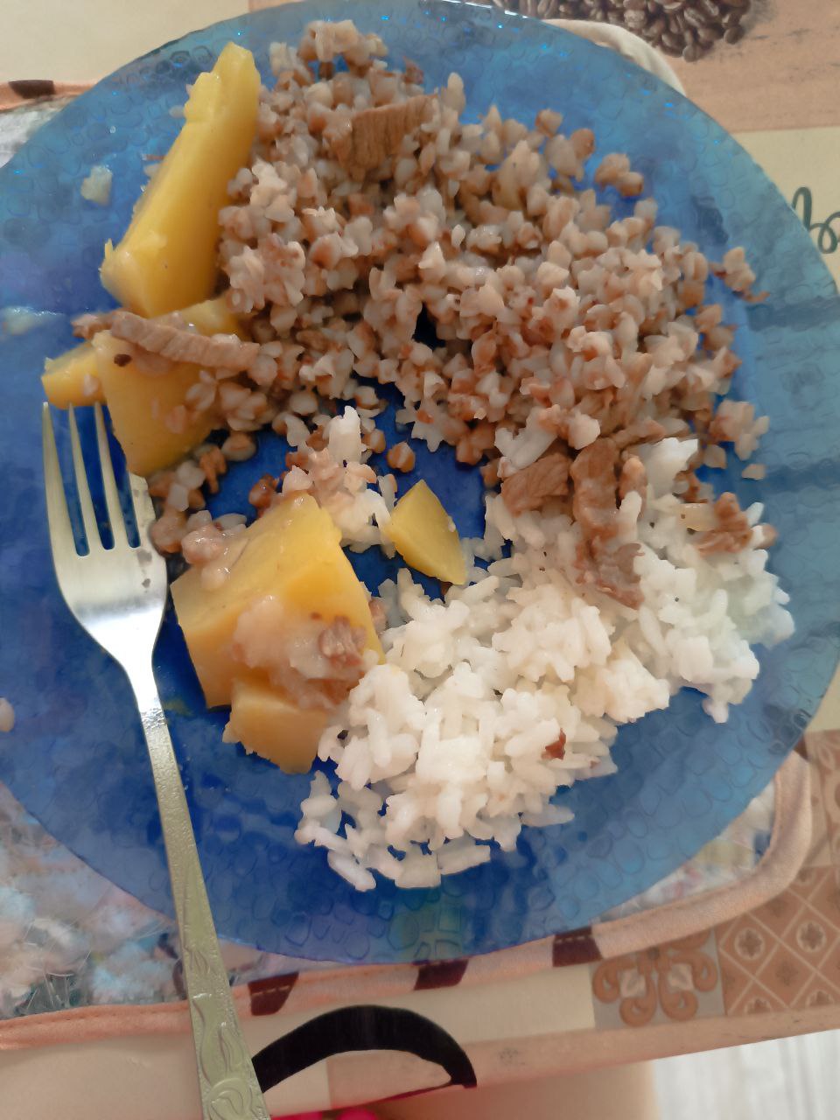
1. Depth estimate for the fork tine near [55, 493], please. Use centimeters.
The fork tine near [55, 493] sits about 27.1cm away.
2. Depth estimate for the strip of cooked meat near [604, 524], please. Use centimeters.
The strip of cooked meat near [604, 524] sits about 26.9cm away.
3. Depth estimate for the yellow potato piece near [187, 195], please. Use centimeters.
The yellow potato piece near [187, 195] sits about 26.6cm away.
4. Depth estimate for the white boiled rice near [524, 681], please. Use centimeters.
The white boiled rice near [524, 681] sits about 27.8cm away.
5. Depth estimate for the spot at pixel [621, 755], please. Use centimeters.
The spot at pixel [621, 755] sits about 27.8cm away.
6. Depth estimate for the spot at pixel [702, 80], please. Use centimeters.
The spot at pixel [702, 80] sits about 34.3cm away.
